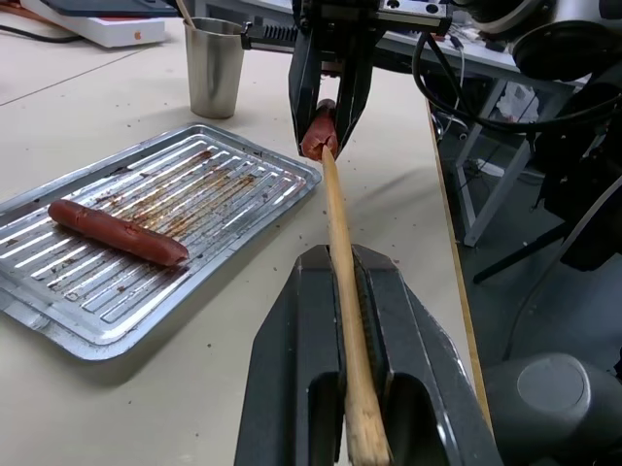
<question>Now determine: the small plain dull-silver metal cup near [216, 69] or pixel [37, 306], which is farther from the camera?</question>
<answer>That's the small plain dull-silver metal cup near [216, 69].</answer>
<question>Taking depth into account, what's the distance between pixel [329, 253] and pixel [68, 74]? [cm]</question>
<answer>About 48.9 cm.</answer>
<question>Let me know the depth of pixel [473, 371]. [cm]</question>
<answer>Roughly 21.1 cm.</answer>
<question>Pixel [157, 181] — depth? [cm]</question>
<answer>29.7 cm, roughly.</answer>
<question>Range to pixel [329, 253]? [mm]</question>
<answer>That's 92 mm.</answer>
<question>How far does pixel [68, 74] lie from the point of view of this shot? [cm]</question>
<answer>It's roughly 44.3 cm from the lens.</answer>
